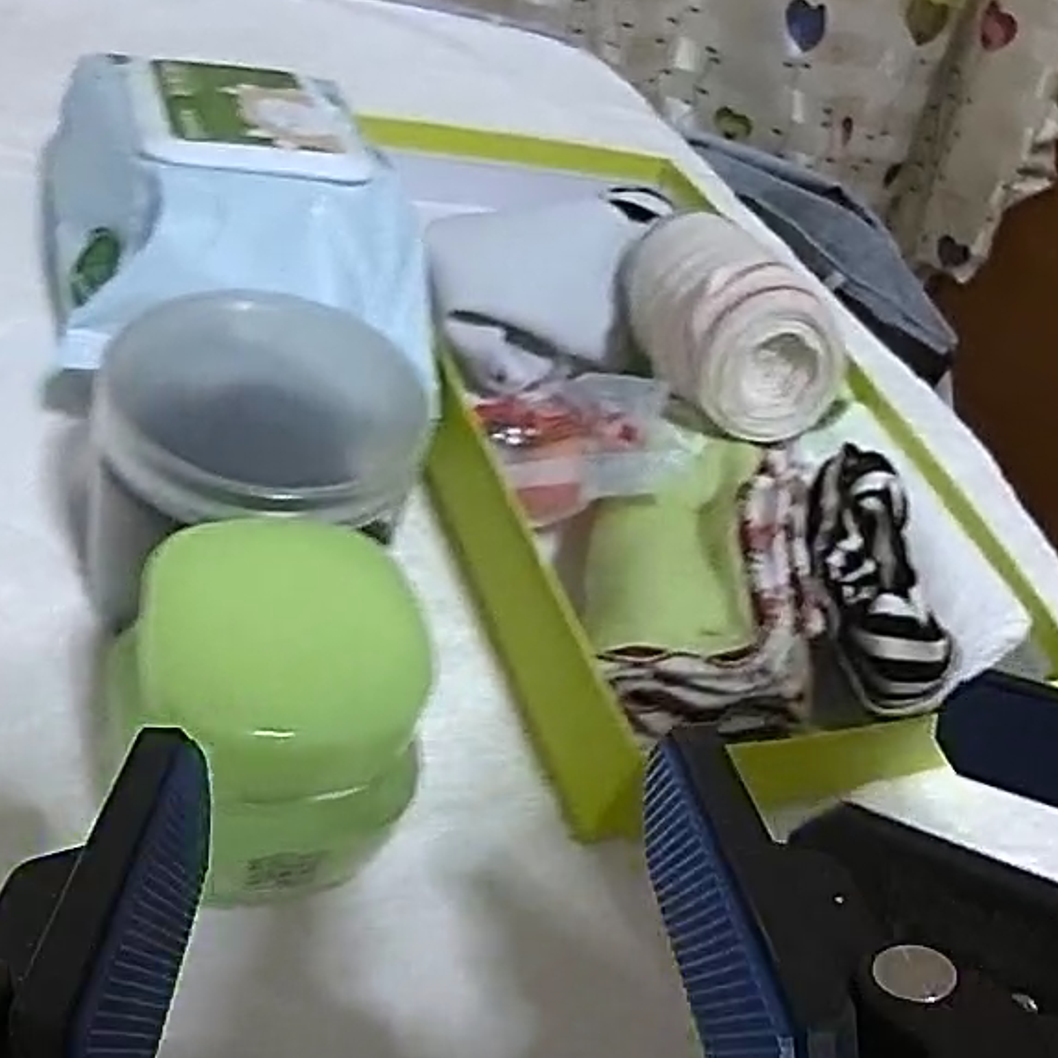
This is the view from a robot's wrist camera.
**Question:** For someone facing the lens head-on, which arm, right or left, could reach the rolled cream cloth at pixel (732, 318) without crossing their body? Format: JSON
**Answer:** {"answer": "left"}

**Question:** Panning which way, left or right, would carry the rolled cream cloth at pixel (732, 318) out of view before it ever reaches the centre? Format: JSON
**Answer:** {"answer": "left"}

